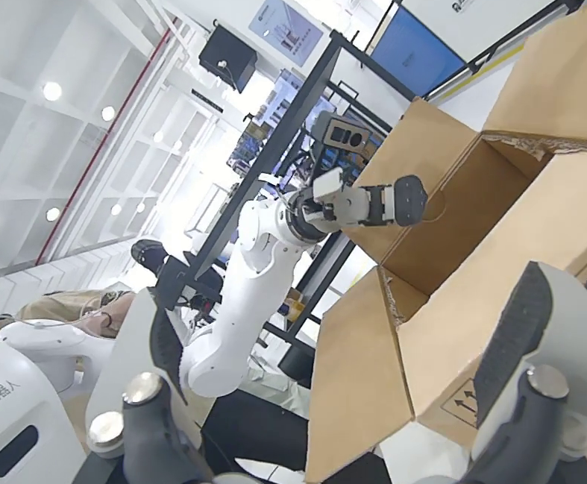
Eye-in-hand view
From where this photo was taken, how far away is point <183, 218>? Tell me briefly. Answer: The depth is 628.1 cm.
Which object lies further away from the lens, point <586, 109> or point <59, 438>? Tell me briefly. Answer: Point <59, 438> is deeper.
How far does point <417, 149> lie from the point of view of this shot? Tell me briefly. Answer: Its depth is about 50.6 cm.
